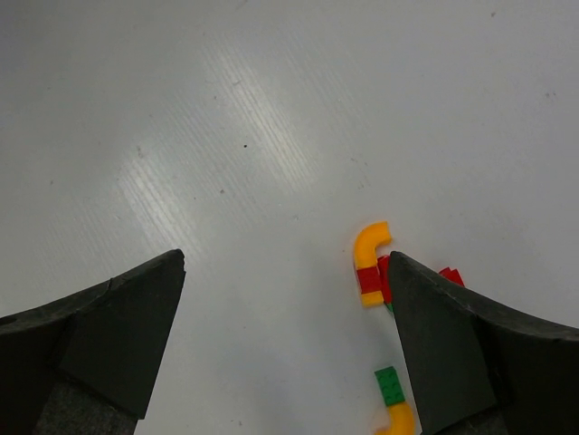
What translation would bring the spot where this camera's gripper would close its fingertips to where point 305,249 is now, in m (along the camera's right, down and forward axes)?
(0.012, 0.009, 0.136)

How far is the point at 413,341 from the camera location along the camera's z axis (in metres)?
0.12

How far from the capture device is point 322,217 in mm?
286

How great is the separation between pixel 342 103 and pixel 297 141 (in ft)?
0.16

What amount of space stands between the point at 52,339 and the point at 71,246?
0.26 meters

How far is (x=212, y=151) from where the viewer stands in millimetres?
290

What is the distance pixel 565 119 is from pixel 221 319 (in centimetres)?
32.5

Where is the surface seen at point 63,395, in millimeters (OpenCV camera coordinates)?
(-50, 38, 75)

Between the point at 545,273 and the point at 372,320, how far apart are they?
0.473 ft

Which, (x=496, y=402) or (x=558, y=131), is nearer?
(x=496, y=402)

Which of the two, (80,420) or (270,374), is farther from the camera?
(270,374)

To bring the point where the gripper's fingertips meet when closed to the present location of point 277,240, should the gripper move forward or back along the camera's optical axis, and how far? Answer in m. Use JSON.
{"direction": "forward", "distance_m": 0.136}

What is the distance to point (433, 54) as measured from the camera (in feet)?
0.96

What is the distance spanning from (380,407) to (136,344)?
0.23m

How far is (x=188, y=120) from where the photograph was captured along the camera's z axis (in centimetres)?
29.2

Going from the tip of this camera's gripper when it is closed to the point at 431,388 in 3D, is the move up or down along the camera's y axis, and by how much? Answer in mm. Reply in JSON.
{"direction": "down", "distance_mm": 31}

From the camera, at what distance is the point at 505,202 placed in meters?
0.28

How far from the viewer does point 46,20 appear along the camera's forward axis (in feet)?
0.98

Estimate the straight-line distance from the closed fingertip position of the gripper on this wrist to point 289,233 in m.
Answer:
0.14

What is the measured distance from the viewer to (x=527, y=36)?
29.2 cm

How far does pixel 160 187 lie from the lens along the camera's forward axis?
289mm

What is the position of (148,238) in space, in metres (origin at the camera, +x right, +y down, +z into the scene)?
(-0.120, 0.019, 0.287)

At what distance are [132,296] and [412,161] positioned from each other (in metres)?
0.24

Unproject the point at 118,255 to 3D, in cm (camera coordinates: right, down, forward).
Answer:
(-14.5, 3.2, 28.7)

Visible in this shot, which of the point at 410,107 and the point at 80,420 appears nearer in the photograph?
the point at 80,420
